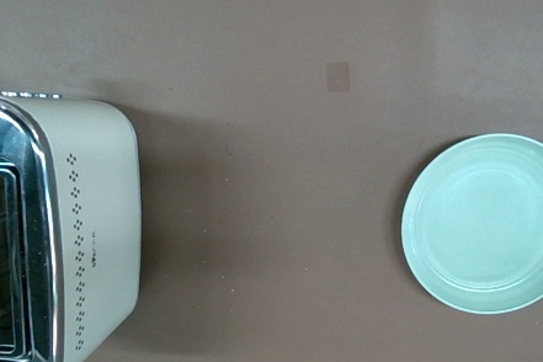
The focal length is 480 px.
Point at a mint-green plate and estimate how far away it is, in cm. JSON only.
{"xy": [494, 212], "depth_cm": 52.4}
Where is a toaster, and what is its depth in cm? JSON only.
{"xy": [35, 181], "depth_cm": 33.9}
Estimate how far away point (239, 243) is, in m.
0.54
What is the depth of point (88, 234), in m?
0.40
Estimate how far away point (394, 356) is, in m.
0.56
